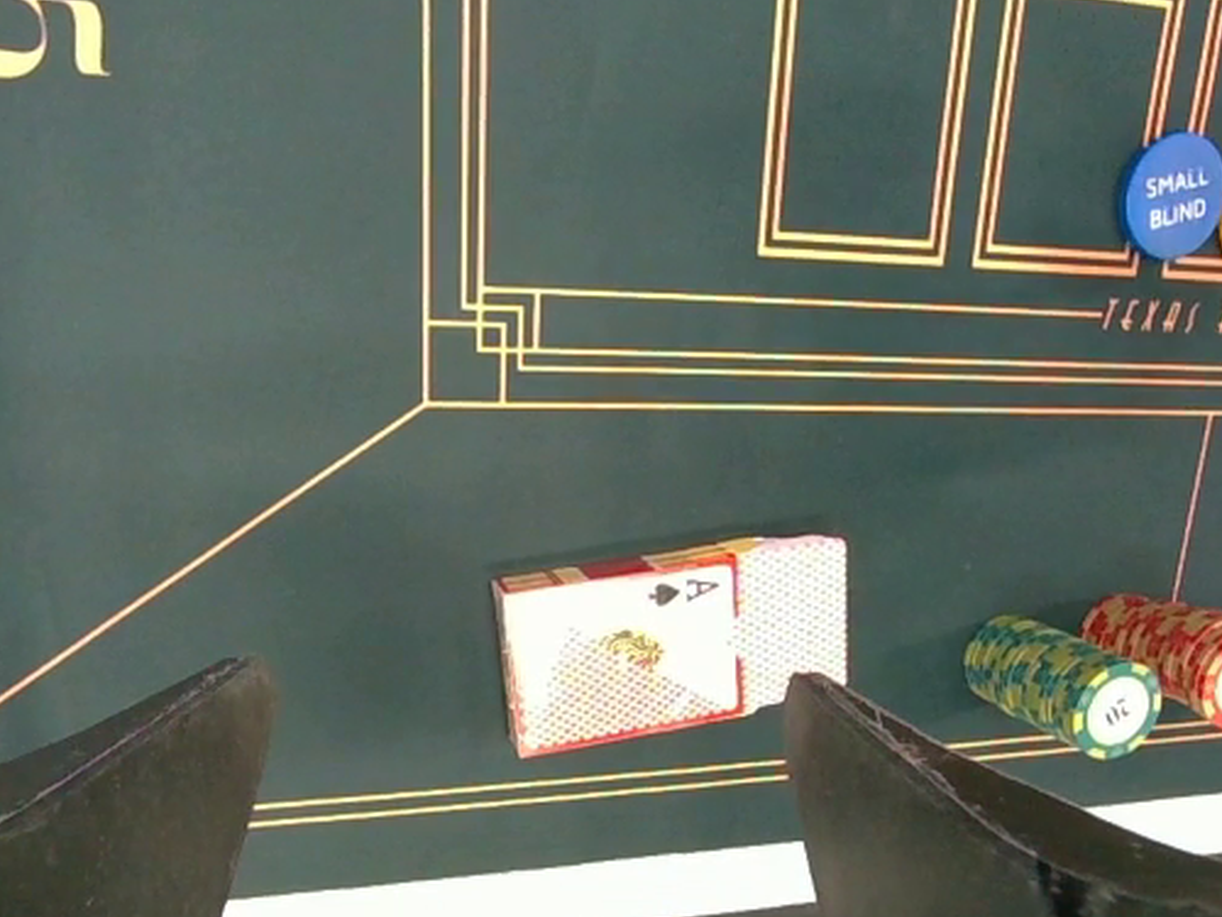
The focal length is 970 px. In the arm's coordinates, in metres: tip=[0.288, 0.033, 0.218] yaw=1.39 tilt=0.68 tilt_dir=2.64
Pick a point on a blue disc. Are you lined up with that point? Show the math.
Blue disc: at (1176, 182)
Where the gripper would land if it went straight down: (406, 491)
Error right in the picture ≈ 0.311 m
Error up in the picture ≈ 0.116 m
Picture right, in the arm's axes = (cos(yaw), sin(yaw)) = (cos(1.39), sin(1.39)) = (0.180, 0.984)
Picture up, in the arm's axes = (-sin(yaw), cos(yaw)) = (-0.984, 0.180)
Move = error right * picture right + error up * picture up = 0.311 * (0.180, 0.984) + 0.116 * (-0.984, 0.180) = (-0.058, 0.327) m
Goal = tip + move = (0.288, 0.033) + (-0.058, 0.327) = (0.230, 0.360) m
Length of the move = sqrt((-0.058)^2 + 0.327^2) = 0.332 m
Lined up (within 0.02 m)? 0.332 >= 0.02, so no
